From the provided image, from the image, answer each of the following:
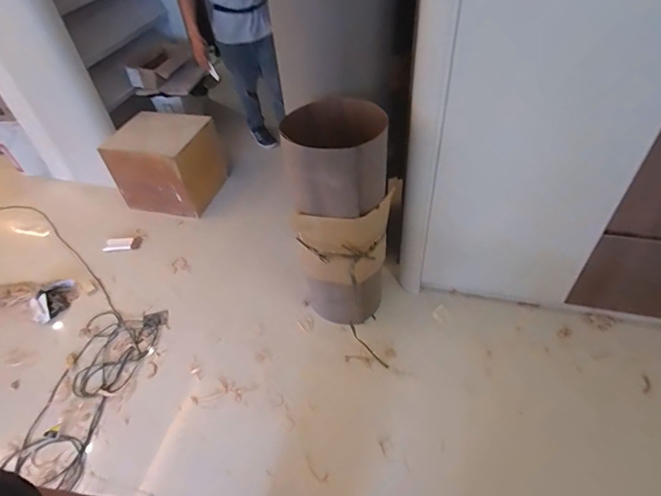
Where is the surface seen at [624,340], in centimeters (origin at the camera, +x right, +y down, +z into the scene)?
(113.6, 35.8, 157.7)

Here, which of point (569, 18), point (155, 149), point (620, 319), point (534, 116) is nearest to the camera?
point (569, 18)

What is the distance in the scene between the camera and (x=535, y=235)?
4.713ft

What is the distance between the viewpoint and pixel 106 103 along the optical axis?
239.0 centimetres

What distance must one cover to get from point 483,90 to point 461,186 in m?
0.341

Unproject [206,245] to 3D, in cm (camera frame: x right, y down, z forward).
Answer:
(-65.2, -1.5, 213.9)

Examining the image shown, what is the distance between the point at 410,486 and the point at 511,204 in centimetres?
97.9

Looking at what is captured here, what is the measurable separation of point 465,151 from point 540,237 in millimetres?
413

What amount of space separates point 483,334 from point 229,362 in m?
1.029

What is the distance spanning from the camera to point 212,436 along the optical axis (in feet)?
4.664

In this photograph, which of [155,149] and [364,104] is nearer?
[364,104]

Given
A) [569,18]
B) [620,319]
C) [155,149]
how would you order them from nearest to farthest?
[569,18], [620,319], [155,149]

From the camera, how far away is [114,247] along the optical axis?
2.095m

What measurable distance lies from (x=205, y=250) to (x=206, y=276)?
0.483 feet

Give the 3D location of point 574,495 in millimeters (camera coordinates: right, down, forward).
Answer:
(734, 745, 1227)

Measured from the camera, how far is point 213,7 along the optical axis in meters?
1.991

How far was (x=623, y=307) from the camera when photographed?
1532 mm

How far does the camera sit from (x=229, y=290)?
1.952m

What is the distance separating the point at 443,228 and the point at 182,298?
1189 millimetres

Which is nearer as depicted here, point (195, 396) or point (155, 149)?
point (195, 396)

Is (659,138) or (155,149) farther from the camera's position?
(155,149)

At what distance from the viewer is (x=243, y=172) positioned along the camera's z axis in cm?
275.1

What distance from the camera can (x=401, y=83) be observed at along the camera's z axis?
1728 mm
